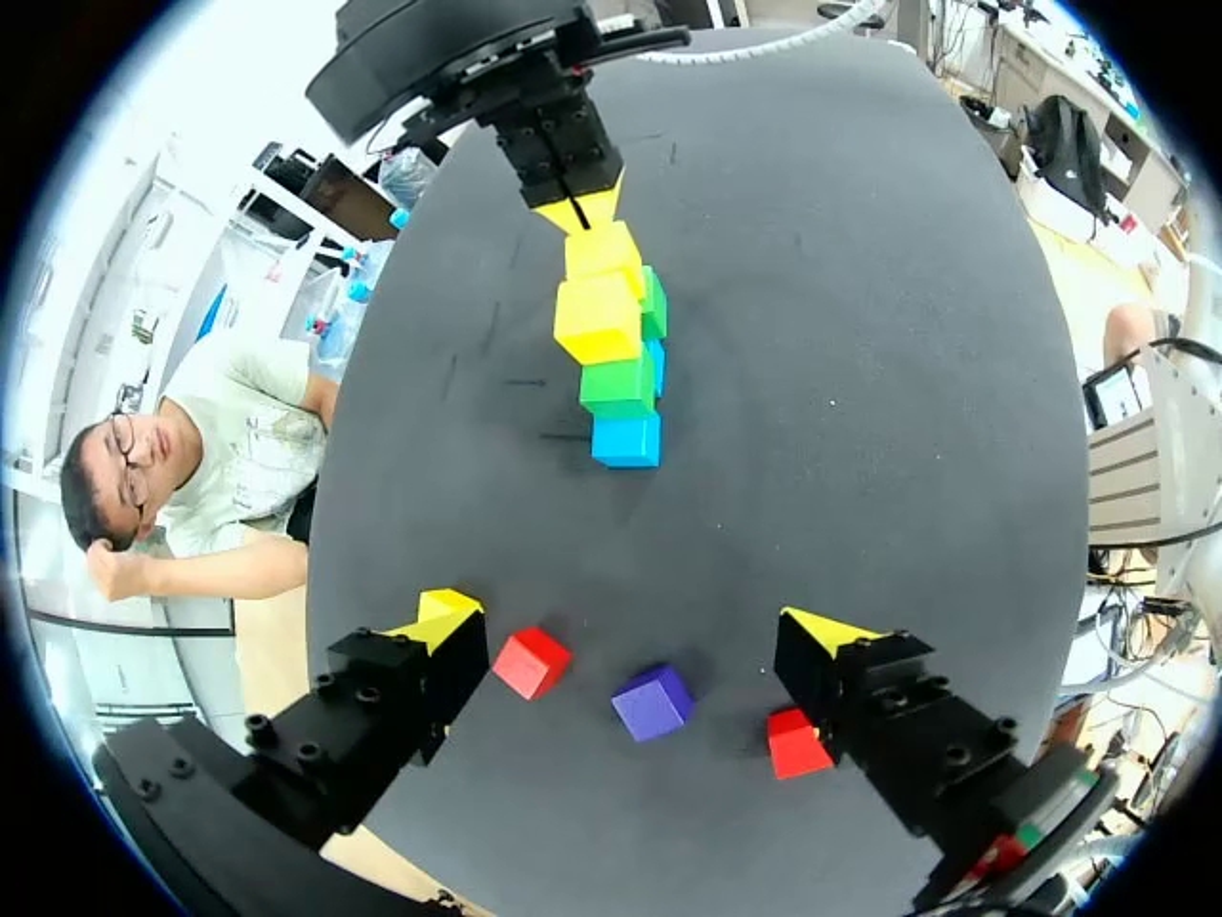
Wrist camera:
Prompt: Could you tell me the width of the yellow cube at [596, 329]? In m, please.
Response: Approximately 0.036 m.

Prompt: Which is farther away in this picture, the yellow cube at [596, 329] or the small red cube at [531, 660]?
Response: The small red cube.

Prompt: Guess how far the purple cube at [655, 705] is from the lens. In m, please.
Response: I'd estimate 0.176 m.

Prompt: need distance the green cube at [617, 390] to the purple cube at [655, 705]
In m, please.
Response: Estimated: 0.156 m.

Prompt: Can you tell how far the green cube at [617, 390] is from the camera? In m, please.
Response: Roughly 0.181 m.

